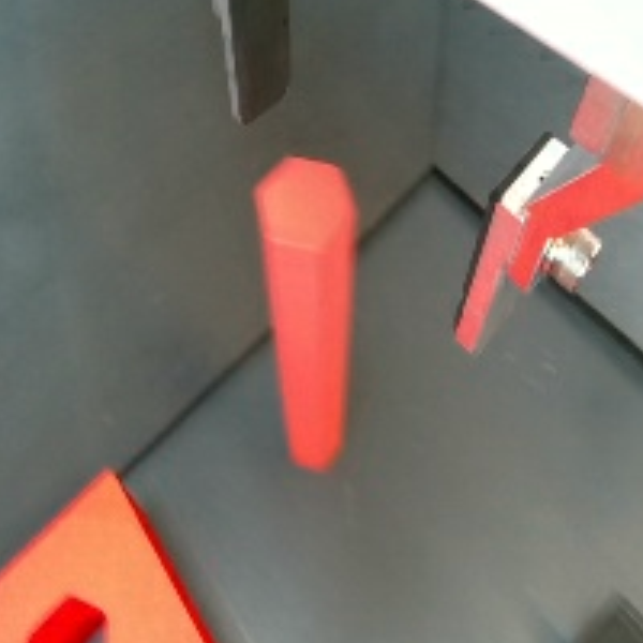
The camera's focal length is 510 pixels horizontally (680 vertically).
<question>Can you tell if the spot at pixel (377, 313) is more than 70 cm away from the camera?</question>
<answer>No</answer>
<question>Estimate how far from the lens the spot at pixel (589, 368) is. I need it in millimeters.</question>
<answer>~313 mm</answer>
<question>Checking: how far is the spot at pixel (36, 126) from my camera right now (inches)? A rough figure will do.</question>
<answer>~10 in</answer>
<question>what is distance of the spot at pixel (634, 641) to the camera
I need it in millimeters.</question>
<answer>~222 mm</answer>
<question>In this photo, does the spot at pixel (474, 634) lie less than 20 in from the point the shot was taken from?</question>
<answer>Yes</answer>
